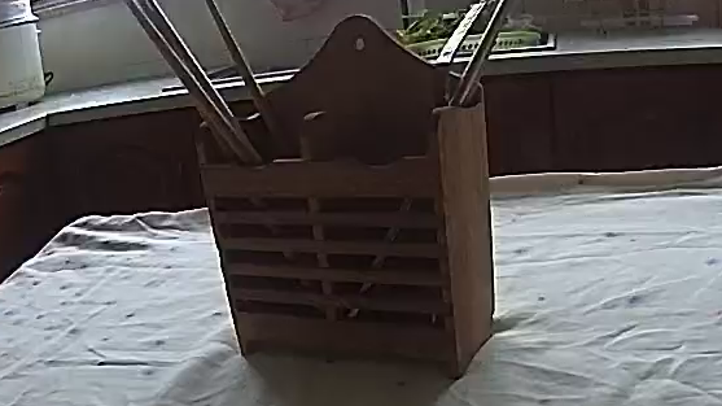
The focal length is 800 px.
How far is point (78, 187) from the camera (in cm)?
163.8
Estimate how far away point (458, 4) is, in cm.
188.5
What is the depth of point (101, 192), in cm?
163.3
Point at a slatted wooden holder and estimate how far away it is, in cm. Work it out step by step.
Pixel: (342, 257)
Endpoints: (223, 272), (491, 234)
Apparent size = sqrt((491 - 223)^2 + (272 - 234)^2) = 271 px
True size: about 15.6 cm
Distance = focal length * true size / apparent size = 800 * 15.6 / 271 = 46.1 cm
